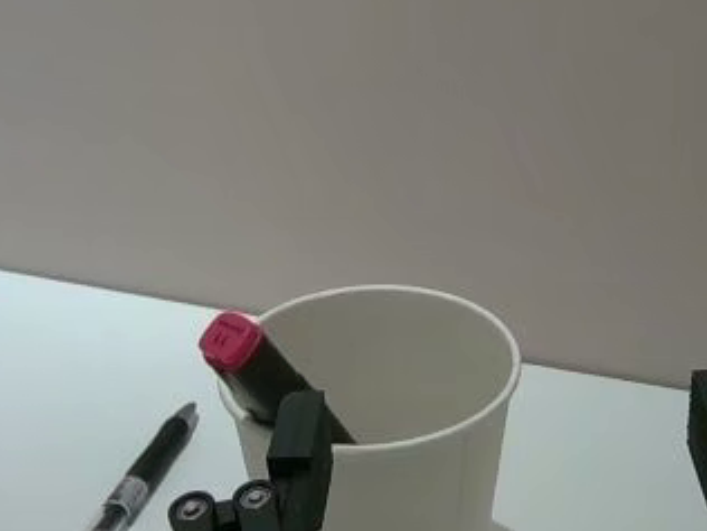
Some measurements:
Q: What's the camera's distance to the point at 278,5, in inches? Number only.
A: 16.8
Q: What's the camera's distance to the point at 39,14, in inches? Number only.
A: 19.2
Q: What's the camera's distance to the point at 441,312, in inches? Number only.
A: 11.7
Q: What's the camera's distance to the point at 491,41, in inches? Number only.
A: 15.3
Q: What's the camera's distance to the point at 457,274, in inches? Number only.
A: 17.9
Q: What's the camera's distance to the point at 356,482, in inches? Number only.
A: 9.4
